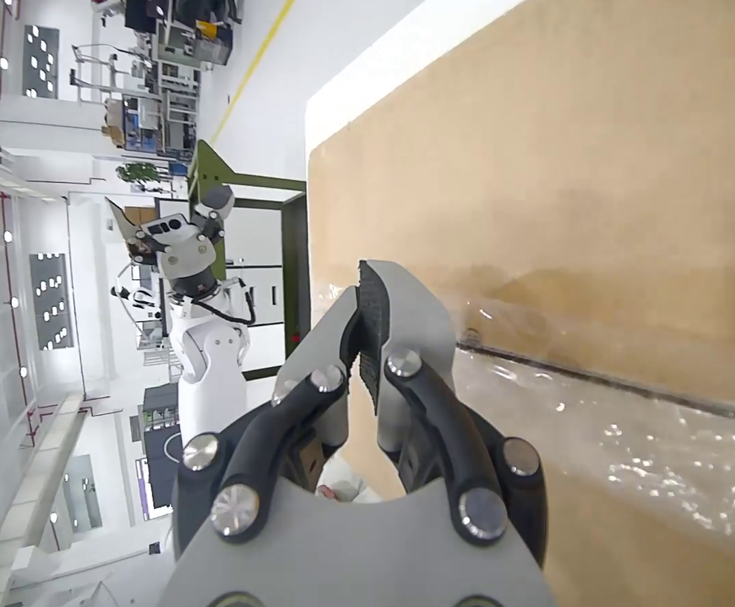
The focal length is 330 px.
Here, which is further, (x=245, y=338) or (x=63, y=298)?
(x=63, y=298)

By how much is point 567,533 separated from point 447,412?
75 mm

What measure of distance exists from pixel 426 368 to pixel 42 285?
6.85 metres

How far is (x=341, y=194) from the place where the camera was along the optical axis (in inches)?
7.99

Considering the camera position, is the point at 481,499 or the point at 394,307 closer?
the point at 481,499

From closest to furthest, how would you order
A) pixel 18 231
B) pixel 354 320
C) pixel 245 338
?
pixel 354 320 < pixel 245 338 < pixel 18 231

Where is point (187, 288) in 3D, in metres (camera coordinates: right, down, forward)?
(-0.235, -0.019, 0.418)

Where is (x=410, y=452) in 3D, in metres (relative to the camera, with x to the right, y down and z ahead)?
(0.011, 0.039, 0.086)

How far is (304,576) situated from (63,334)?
22.457ft

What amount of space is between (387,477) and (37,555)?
21.951 feet

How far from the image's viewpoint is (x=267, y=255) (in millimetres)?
1778

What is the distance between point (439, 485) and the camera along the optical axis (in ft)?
0.21

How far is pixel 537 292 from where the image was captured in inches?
4.07

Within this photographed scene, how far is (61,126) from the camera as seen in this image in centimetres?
376.0

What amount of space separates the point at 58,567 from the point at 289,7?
738.5cm

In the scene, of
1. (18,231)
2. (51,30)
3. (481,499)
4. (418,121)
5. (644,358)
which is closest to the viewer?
(481,499)

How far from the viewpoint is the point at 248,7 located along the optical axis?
2394 mm

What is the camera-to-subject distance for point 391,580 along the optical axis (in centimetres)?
5.0

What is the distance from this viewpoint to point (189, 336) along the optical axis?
444 millimetres

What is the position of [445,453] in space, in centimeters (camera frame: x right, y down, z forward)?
(1.6, 3.1, 6.8)

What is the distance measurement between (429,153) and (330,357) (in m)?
0.10

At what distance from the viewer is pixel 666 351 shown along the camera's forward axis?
2.98 inches

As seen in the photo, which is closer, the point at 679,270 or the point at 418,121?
the point at 679,270
